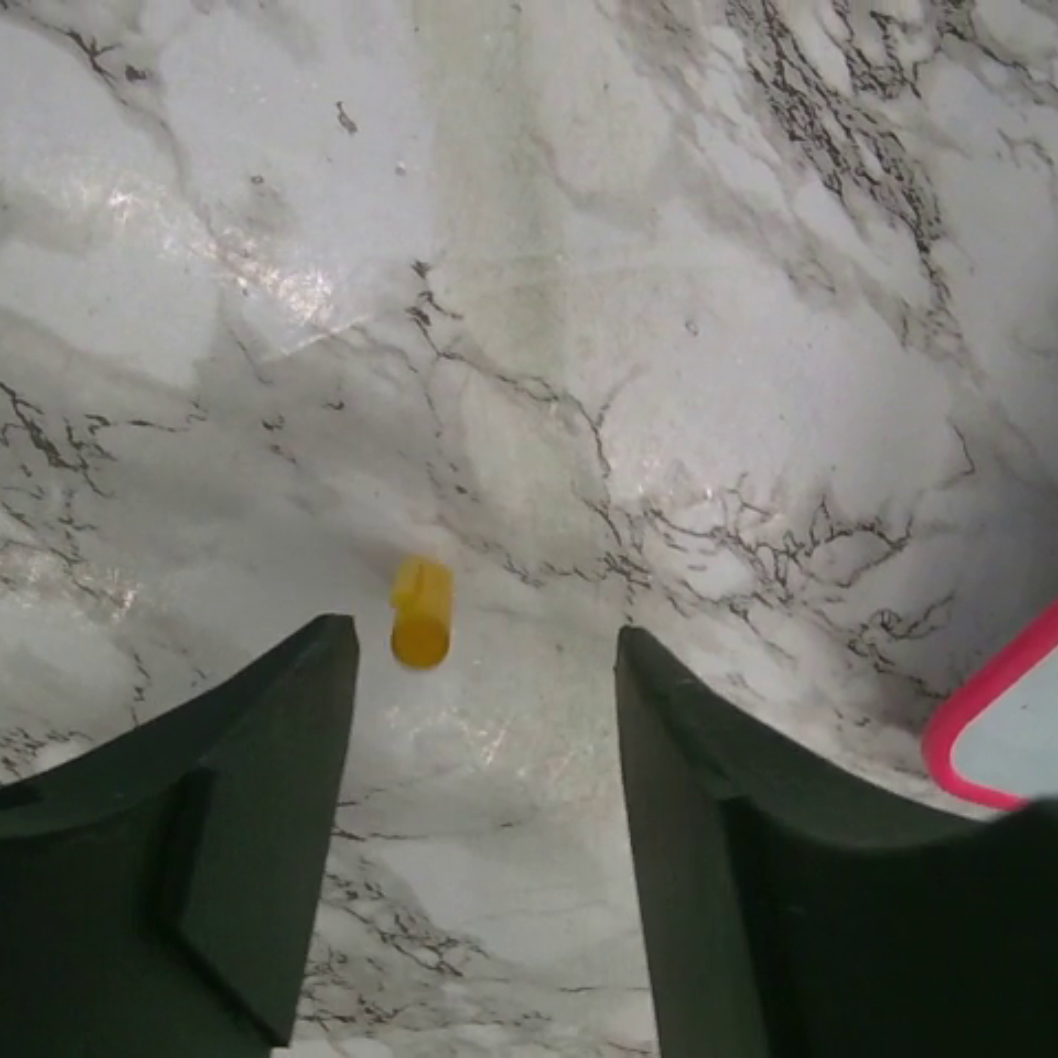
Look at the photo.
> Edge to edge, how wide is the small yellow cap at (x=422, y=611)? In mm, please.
12 mm
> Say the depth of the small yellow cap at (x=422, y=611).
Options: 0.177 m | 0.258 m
0.177 m
